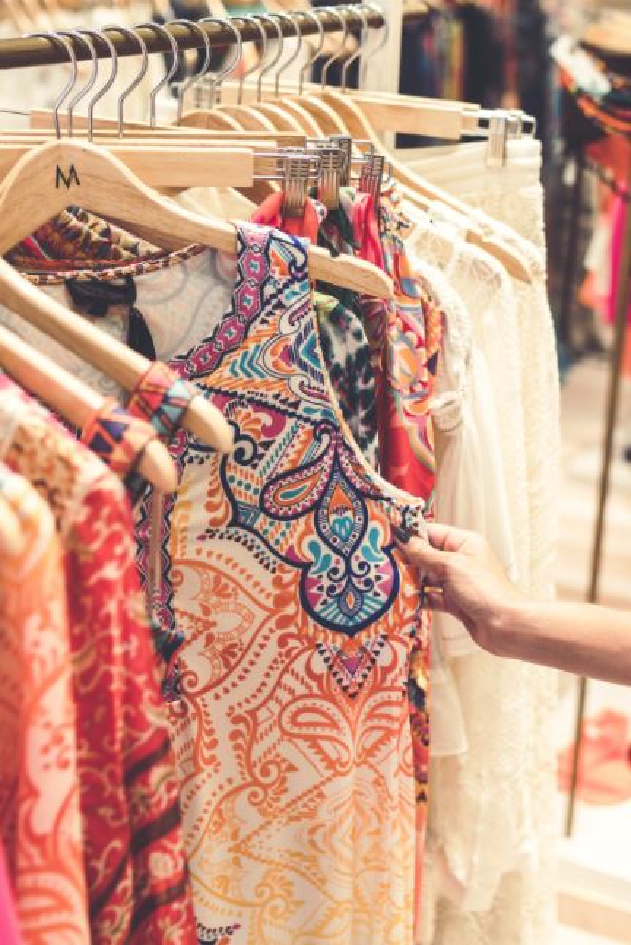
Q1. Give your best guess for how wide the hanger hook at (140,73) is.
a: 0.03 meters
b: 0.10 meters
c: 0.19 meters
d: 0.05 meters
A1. d: 0.05 meters

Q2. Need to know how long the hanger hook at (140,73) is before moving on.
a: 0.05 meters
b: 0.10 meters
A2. b: 0.10 meters

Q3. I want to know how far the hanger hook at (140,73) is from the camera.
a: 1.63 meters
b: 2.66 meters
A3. a: 1.63 meters

